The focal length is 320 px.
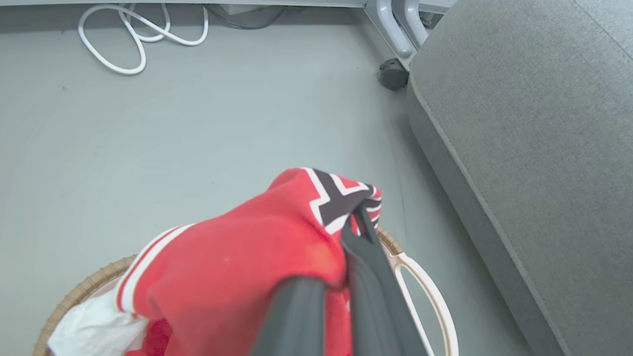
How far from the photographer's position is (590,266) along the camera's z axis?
0.293 meters

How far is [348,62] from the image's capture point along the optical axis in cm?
65.2

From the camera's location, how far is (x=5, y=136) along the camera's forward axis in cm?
41.2

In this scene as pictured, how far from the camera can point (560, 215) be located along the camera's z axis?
0.314 meters

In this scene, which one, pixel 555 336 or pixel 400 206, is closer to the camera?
pixel 555 336

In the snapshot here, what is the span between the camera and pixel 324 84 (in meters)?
0.604

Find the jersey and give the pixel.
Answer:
[242, 260]

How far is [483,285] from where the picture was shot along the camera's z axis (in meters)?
0.487

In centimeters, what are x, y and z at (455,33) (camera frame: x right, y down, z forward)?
(18.8, -19.6, 40.3)

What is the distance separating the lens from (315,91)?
58.9 centimetres

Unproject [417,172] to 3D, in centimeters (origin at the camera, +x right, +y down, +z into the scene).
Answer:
(18.8, -0.9, 56.5)

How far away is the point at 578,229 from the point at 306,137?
0.392m

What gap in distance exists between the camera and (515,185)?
0.356 metres

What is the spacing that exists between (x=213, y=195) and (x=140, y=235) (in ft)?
0.321

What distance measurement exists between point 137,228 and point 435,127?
0.427m

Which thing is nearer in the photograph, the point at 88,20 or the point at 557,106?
the point at 557,106

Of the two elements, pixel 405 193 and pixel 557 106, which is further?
pixel 405 193

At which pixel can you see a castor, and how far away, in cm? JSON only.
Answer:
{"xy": [394, 73], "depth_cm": 62.6}

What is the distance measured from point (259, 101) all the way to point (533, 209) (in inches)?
17.18
